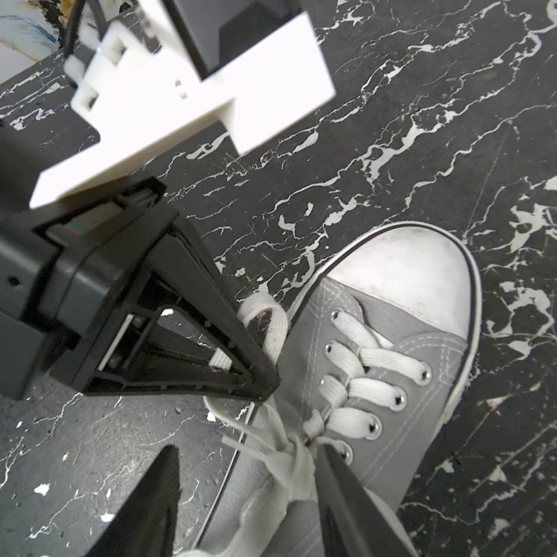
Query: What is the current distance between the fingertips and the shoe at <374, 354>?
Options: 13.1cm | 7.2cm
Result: 7.2cm
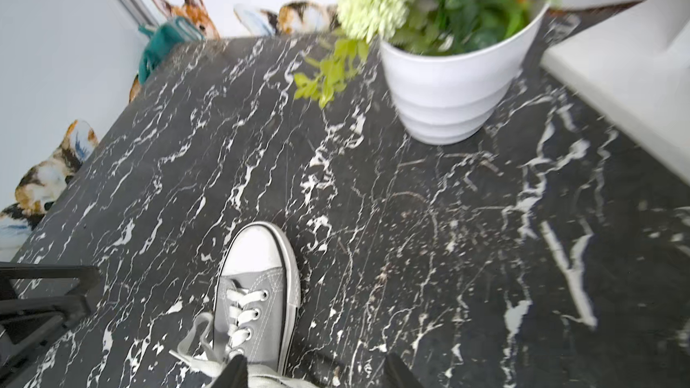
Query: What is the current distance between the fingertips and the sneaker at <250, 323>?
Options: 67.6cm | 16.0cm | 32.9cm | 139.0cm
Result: 16.0cm
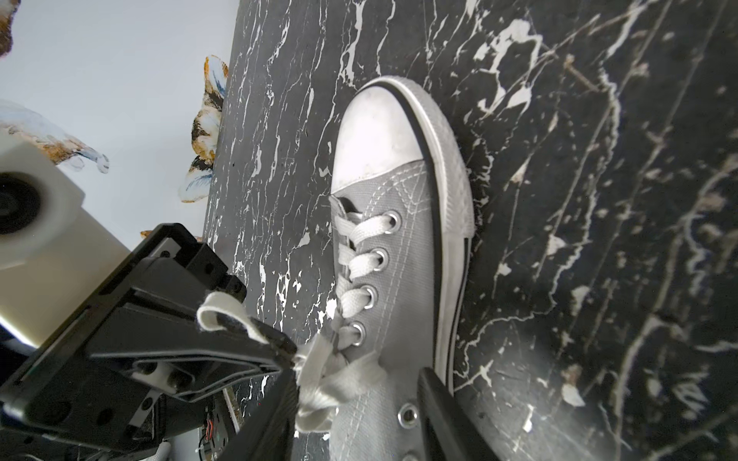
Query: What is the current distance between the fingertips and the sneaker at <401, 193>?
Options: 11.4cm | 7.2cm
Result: 7.2cm
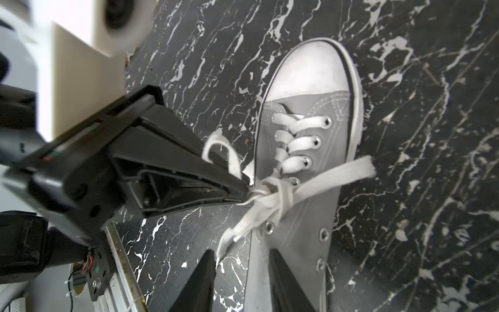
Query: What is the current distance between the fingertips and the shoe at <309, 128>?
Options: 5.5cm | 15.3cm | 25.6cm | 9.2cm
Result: 9.2cm
